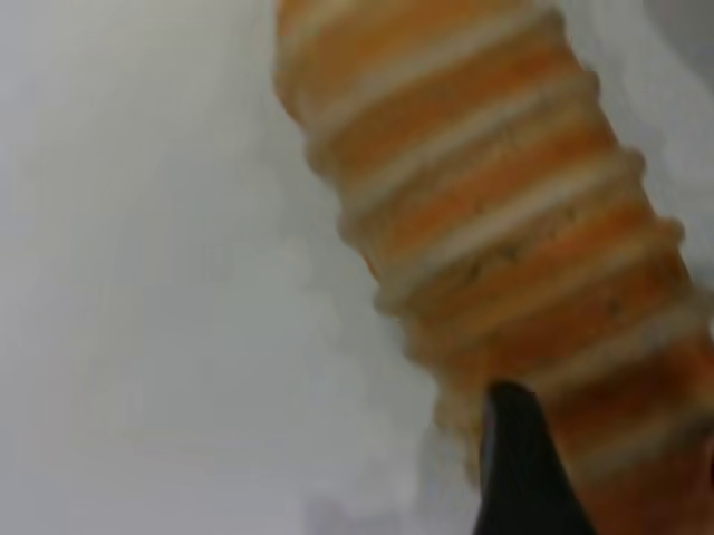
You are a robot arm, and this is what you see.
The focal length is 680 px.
> I'd like the distance from the camera to the bread at pixel x=502, y=223.
(A) 29.6 centimeters
(B) 13.5 centimeters
B
> Depth comparison between the spot at pixel x=268, y=232 and the spot at pixel x=450, y=229: which is farther?
(A) the spot at pixel x=268, y=232
(B) the spot at pixel x=450, y=229
A
> Could you estimate how far the spot at pixel x=155, y=344 is from the camera?
(A) 34.4 centimeters
(B) 59.7 centimeters
(C) 19.9 centimeters
(D) 11.5 centimeters
C
> What is the depth value of the spot at pixel x=288, y=195?
(A) 40.9 centimeters
(B) 9.0 centimeters
(C) 19.2 centimeters
(D) 87.0 centimeters
C
> What's the distance between the spot at pixel x=288, y=195 and the bread at pixel x=502, y=223?
(A) 7.6 centimeters
(B) 5.2 centimeters
A
> Looking at this photo, what's the depth of the spot at pixel x=356, y=55?
(A) 14.5 centimeters
(B) 9.7 centimeters
(C) 21.7 centimeters
A
